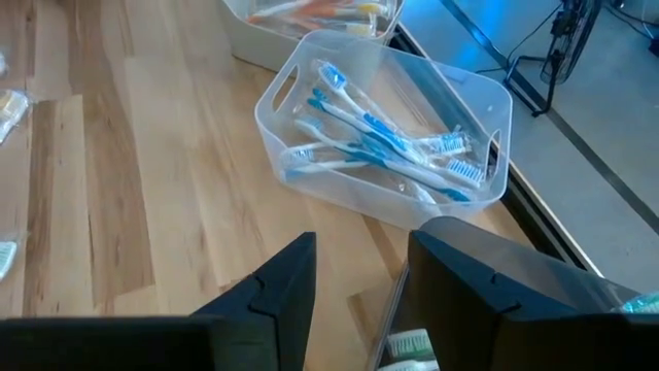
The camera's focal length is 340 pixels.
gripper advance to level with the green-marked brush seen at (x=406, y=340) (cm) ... 8
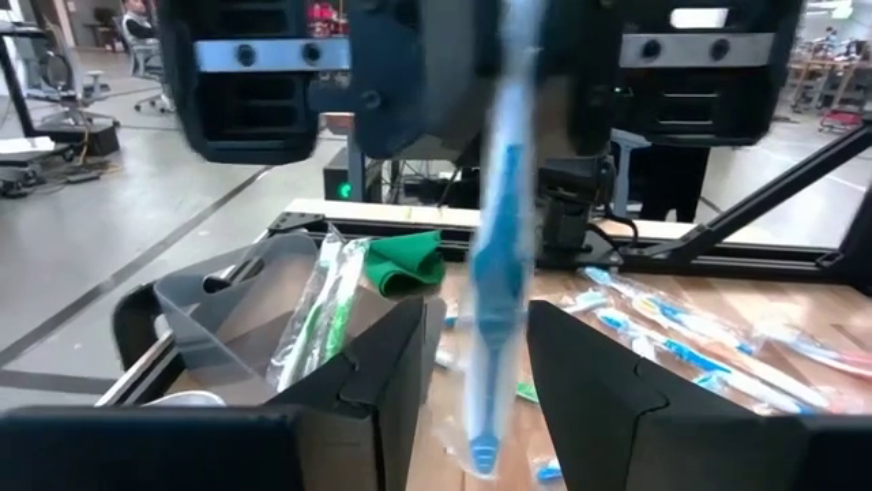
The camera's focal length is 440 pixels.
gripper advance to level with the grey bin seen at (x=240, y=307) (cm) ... 26
